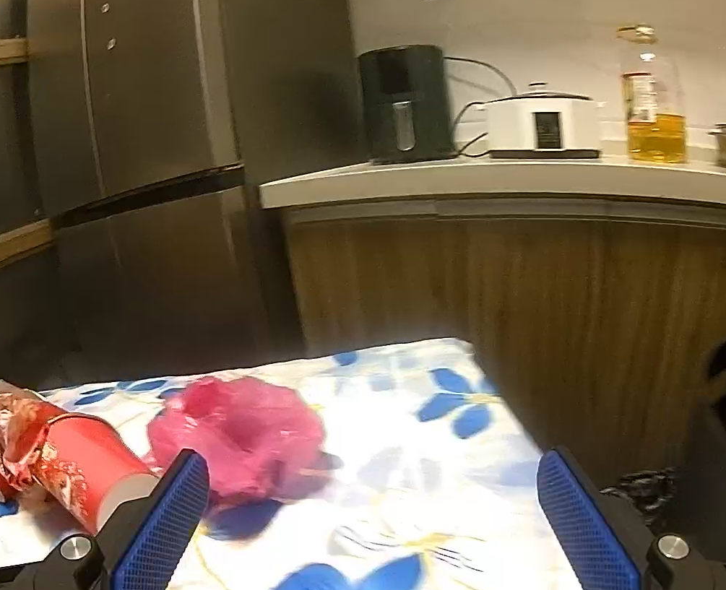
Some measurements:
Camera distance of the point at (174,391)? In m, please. 0.398 meters.
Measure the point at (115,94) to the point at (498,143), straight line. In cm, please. 83.5 centimeters.
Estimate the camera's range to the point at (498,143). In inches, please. 36.3 inches.
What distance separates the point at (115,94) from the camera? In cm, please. 77.0 centimeters.
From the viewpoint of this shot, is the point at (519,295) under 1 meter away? Yep.
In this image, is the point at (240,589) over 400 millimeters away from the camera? Nope.
